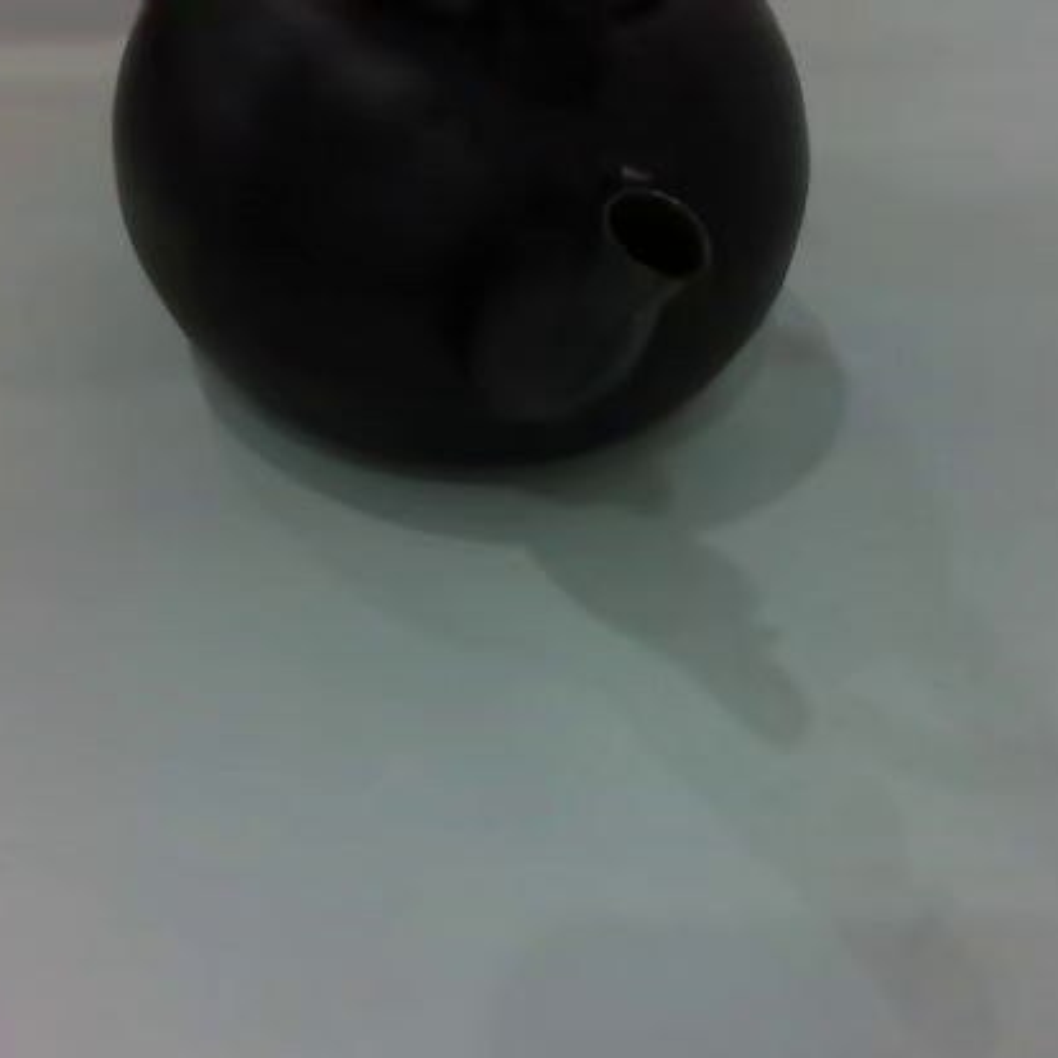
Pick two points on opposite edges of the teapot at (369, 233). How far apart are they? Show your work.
Real span: about 12.3 cm
Edges: (131, 233), (799, 233)
Span in the image = 799 - 131 = 668 px
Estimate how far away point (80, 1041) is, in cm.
21.0
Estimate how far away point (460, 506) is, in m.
0.298
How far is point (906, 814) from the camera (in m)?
0.254
